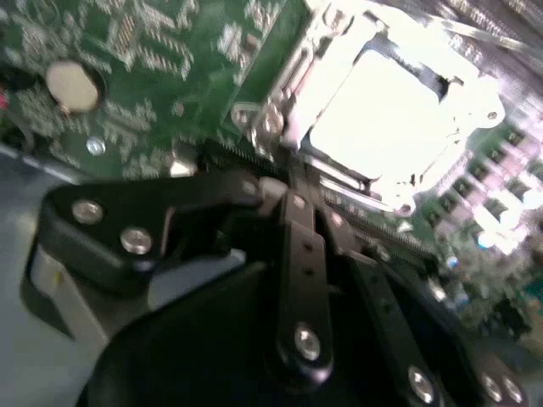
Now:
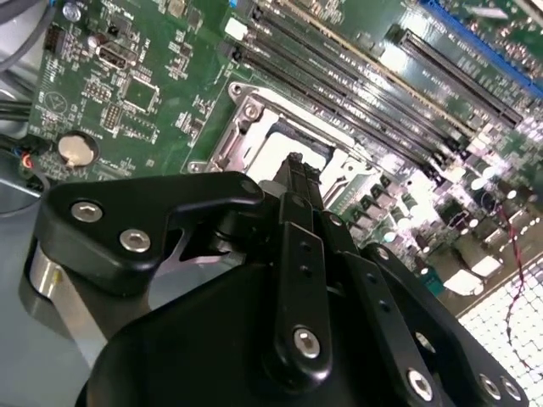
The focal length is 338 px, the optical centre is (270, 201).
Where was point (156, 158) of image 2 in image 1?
[187, 101]
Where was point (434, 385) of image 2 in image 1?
on the gripper
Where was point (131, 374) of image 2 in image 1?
on the gripper
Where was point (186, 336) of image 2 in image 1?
on the gripper
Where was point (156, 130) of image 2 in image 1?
[189, 56]
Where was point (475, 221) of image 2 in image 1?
out of view
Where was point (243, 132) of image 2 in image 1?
[319, 56]
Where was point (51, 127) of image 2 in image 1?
[37, 54]
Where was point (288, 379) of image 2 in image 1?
on the gripper
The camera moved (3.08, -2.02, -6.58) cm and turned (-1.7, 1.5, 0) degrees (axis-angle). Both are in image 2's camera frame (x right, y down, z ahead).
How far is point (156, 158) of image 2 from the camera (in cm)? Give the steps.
Same point in image 1: (187, 101)
Lens distortion: small
Without the rotation = (187, 101) rotated by (1.7, -1.5, 0) degrees = (177, 89)
Shift in y = 89 - 158 = -69 px
Pixels from centre = 89 - 201 = -112 px
Depth = (focal length * move down - pixels from centre * move ahead) / shift = (338 * (-2.02) - (-112) * (-6.58)) / (-69) = (-682.76 - 736.96) / (-69) = -1419.72 / (-69) = 20.6 cm
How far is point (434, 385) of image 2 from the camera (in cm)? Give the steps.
Same point in image 1: it moves with the camera, so can't triangulate
Depth: about 6.6 cm
